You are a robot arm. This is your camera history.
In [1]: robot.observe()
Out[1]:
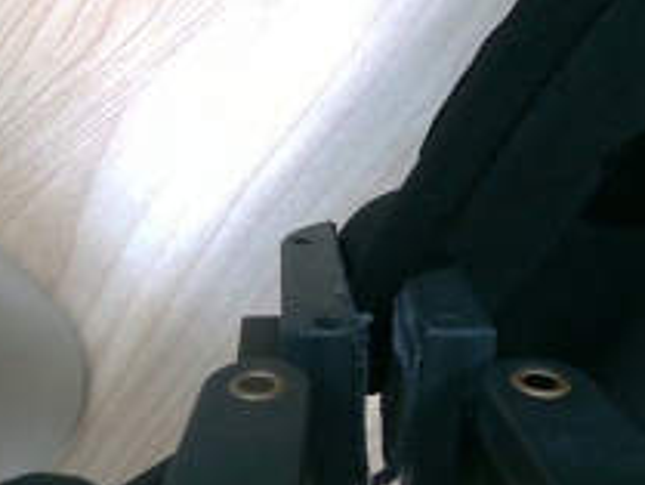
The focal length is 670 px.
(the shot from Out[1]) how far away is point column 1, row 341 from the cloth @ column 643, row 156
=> 5.9 inches.
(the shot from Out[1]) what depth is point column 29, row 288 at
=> 6.6 inches.
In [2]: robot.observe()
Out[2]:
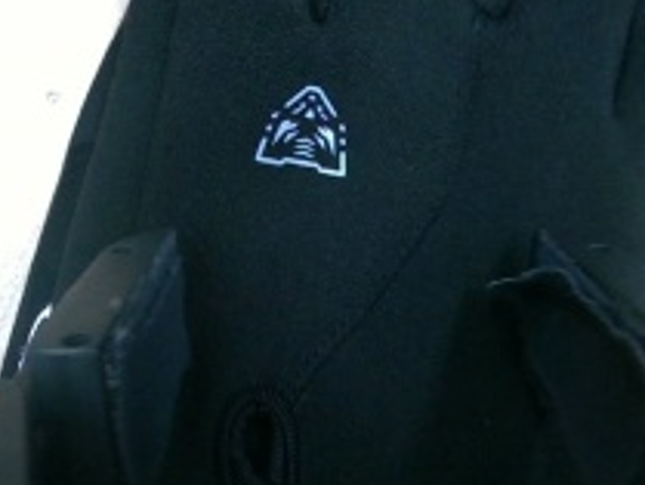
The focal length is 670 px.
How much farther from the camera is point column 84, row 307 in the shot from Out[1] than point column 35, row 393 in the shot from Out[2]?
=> 4.5 inches.
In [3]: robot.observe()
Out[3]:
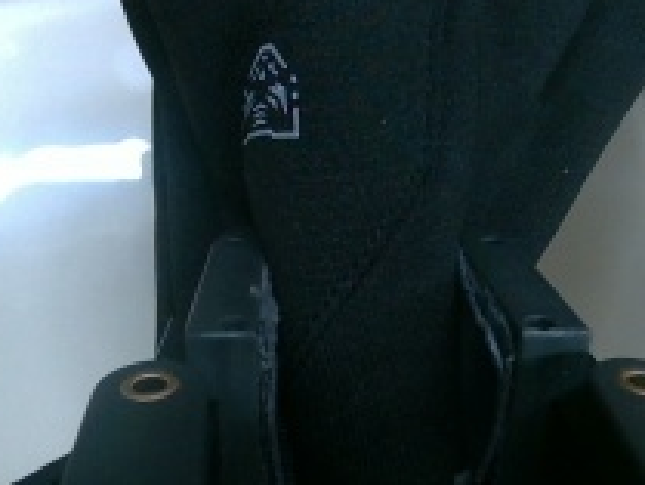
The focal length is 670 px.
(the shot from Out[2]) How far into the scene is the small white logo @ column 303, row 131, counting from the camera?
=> 3.8 inches.
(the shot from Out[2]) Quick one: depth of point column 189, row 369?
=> 3.5 inches.
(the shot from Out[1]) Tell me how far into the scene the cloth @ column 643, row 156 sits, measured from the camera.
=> 6.5 inches.
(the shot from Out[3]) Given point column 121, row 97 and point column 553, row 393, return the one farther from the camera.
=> Point column 121, row 97.
